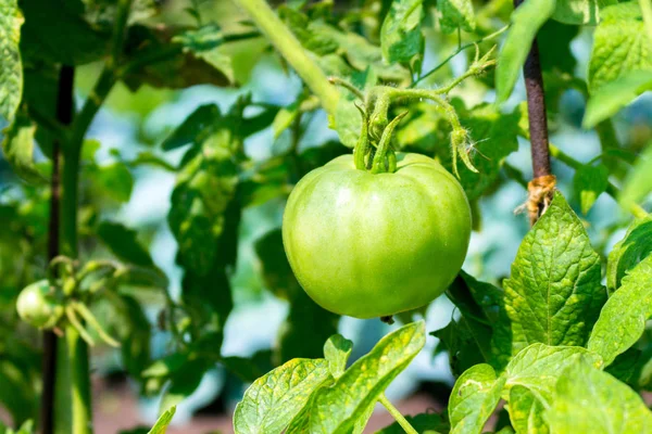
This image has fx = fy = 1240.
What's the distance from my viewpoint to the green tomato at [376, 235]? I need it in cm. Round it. 47
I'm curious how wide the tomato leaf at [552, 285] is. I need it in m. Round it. 0.04
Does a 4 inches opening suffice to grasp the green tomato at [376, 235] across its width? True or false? True.
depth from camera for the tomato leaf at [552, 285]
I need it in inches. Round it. 19
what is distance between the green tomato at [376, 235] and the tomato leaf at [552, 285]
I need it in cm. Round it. 8
